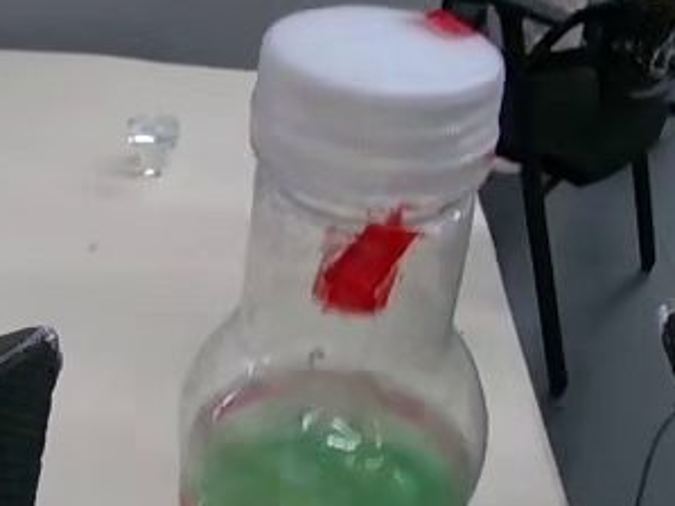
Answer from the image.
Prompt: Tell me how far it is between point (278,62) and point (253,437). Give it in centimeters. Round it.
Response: Approx. 7 cm.

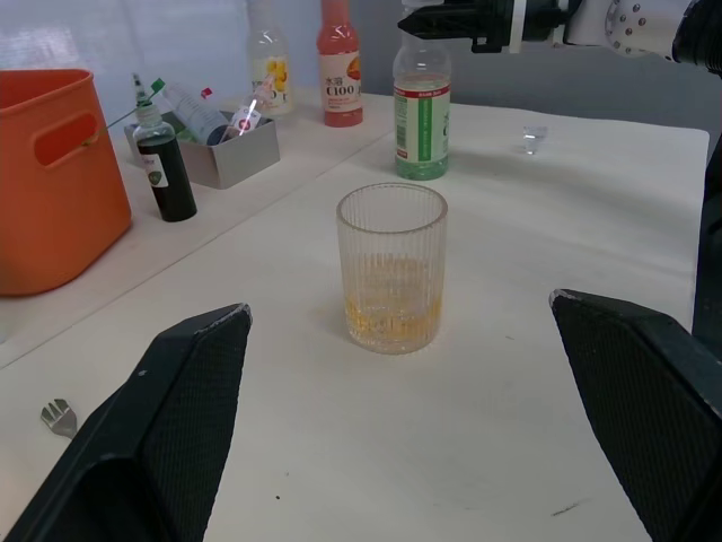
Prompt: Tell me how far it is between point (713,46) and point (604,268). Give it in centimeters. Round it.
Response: Approx. 18 cm.

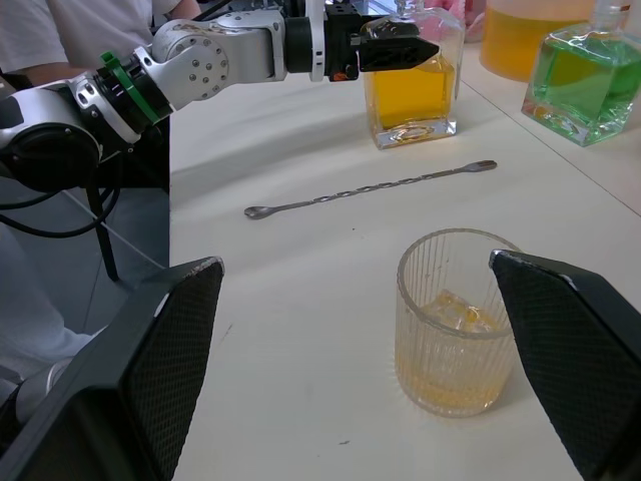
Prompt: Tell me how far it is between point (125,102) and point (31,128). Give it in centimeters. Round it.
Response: Approx. 7 cm.

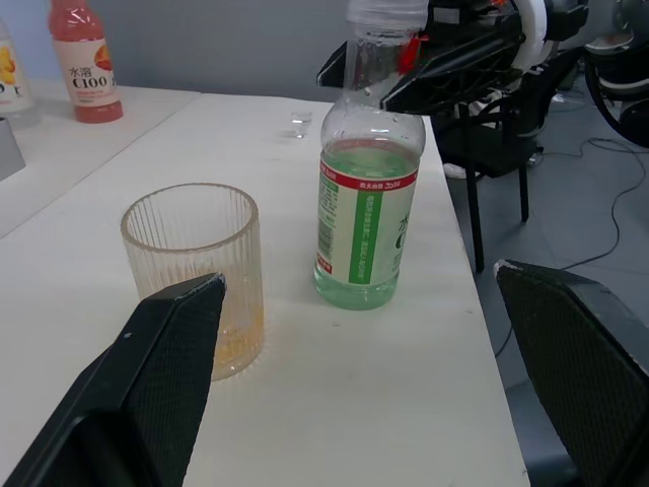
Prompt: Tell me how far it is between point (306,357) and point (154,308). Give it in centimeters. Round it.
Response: Approx. 19 cm.

